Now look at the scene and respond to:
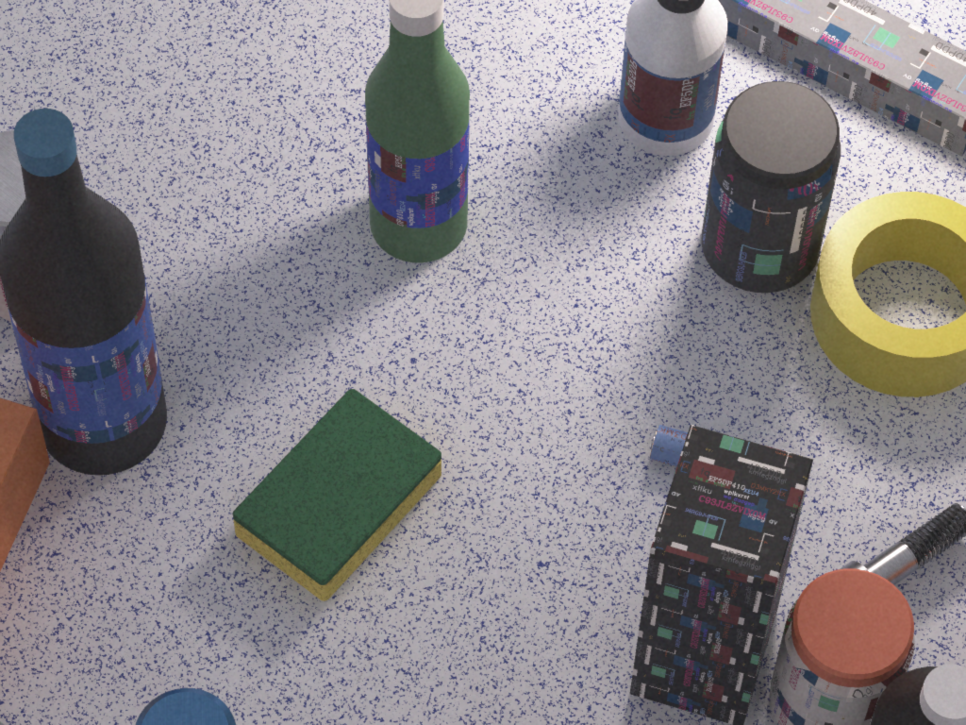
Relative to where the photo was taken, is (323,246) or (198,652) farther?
(323,246)

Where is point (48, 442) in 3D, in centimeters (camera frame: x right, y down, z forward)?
(-25.2, 4.6, 172.3)

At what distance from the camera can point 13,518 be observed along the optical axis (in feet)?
5.565

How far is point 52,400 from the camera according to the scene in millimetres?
1663

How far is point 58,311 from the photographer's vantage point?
1.570m

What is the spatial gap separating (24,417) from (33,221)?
0.172 metres

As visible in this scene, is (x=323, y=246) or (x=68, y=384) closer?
(x=68, y=384)

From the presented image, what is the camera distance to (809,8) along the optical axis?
1855 mm

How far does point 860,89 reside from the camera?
1.854m

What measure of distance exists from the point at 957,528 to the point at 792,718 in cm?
15.8

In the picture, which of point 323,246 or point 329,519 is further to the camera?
point 323,246

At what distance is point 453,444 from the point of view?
5.728 feet

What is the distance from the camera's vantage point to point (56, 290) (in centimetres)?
156.1

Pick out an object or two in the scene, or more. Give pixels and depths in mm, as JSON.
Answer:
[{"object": "bottle", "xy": [417, 138], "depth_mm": 1688}]

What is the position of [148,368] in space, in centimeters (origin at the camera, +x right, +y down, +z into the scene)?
(-18.8, 0.3, 167.0)

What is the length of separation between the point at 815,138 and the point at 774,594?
31.5 cm

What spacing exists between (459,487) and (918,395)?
0.279 m

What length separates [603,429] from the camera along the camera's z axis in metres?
1.752
